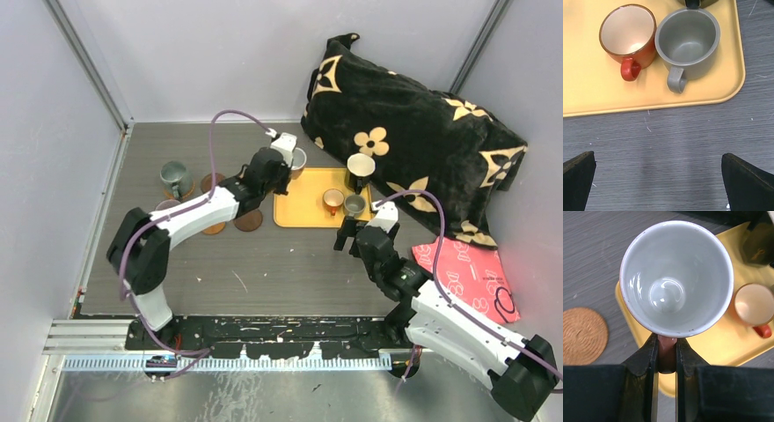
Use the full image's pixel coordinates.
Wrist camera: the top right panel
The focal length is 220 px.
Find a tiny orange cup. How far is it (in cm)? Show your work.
Pixel: (627, 33)
Opposite edges: (614, 10), (649, 64)
Apparent span = sqrt((649 - 614)^2 + (64 - 10)^2) = 64 px
Actual span ≈ 7.1 cm
Distance = focal length * actual span / apparent span = 220 * 7.1 / 64 = 24.4 cm
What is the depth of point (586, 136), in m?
0.281
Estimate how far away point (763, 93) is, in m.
0.249
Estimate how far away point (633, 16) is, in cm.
25.0
